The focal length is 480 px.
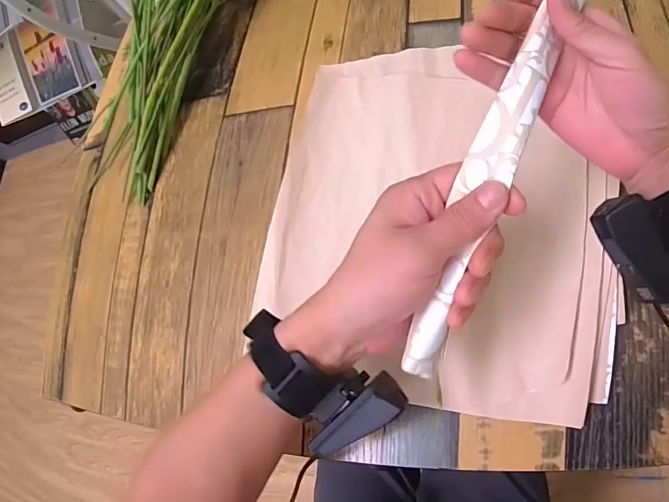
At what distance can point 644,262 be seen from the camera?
0.236 m

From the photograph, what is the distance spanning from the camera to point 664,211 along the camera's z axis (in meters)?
0.232

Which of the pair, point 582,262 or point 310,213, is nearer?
point 582,262

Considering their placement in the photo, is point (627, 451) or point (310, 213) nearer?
point (627, 451)

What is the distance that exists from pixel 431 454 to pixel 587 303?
0.162 meters

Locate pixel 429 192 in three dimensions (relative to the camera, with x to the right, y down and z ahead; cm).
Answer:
(5.3, -3.3, 27.0)

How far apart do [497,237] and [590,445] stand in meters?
0.177

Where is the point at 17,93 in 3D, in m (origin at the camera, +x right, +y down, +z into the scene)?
(-0.804, -0.375, 0.958)

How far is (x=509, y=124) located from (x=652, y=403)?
23.0cm

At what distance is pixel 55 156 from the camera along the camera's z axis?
5.800 ft

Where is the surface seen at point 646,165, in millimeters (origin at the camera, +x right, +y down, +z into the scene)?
(177, -51, 233)

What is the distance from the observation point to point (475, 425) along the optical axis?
1.081 ft

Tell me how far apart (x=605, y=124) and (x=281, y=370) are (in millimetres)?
238

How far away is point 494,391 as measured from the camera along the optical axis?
328 millimetres

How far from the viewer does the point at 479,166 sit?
261 mm

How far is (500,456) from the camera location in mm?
316

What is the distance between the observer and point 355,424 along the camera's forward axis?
0.966ft

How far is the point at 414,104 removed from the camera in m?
0.410

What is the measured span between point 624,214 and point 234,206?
34.3 cm

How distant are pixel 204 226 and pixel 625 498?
39.28 inches
